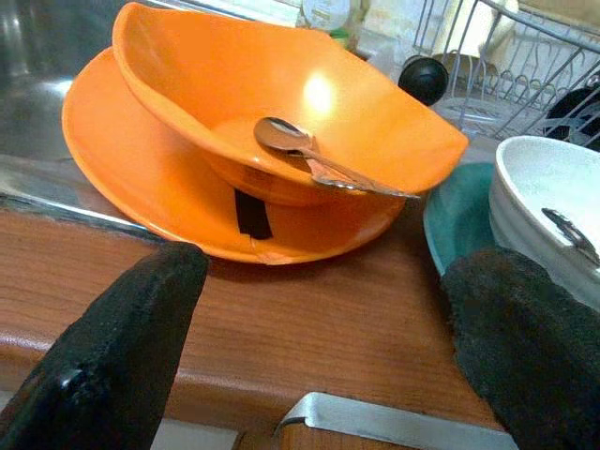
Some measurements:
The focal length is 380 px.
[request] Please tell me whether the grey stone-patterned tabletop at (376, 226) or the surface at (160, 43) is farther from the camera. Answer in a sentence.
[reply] No grey stone-patterned tabletop in view, so I can't say.
[request] What is the direct line distance between the surface at (436, 241) and the surface at (39, 237)? Answer in a sentence.
[reply] Measured point to point, the surface at (436, 241) and the surface at (39, 237) are 0.182 meters apart.
[request] between the surface at (19, 55) and the orange bowl at (282, 103) which is further from camera
Answer in a sentence.
[reply] Of the surface at (19, 55) and the orange bowl at (282, 103), the more distant from the viewpoint is the surface at (19, 55).
